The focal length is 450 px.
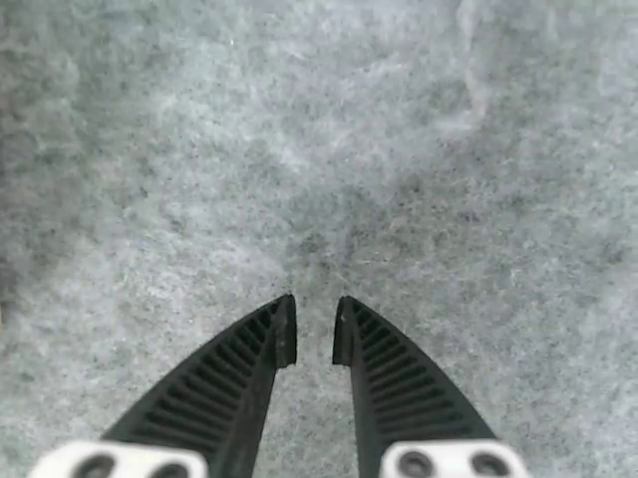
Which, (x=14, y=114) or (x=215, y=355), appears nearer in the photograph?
(x=215, y=355)

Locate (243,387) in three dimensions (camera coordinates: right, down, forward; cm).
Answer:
(-1.8, 3.1, 9.4)

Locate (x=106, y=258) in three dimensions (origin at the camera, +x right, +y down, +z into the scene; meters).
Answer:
(-0.066, 0.006, 0.133)

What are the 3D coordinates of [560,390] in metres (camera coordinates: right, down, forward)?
(0.075, 0.049, 0.145)

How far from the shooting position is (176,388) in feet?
0.297

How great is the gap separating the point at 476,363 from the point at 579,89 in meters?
0.088

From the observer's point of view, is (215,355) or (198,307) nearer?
(215,355)

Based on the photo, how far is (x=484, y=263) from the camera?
0.138 meters

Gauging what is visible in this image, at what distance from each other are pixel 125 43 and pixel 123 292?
7.1 cm

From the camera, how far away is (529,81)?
0.130 meters

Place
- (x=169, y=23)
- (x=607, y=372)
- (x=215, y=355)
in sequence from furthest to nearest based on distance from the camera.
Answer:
(x=607, y=372), (x=169, y=23), (x=215, y=355)

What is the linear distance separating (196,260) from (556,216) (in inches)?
4.30

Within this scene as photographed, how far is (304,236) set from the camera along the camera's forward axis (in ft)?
0.441

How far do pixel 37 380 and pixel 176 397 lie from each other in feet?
0.255

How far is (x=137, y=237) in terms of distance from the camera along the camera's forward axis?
13.3 centimetres

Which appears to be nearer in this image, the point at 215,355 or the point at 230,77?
the point at 215,355

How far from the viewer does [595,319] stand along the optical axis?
142mm

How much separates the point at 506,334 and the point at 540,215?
0.038m

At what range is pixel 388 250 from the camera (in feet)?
0.446

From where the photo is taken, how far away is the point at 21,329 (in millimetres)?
136

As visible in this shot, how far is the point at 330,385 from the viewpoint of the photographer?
14.2 centimetres

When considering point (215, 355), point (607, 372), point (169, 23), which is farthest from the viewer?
point (607, 372)
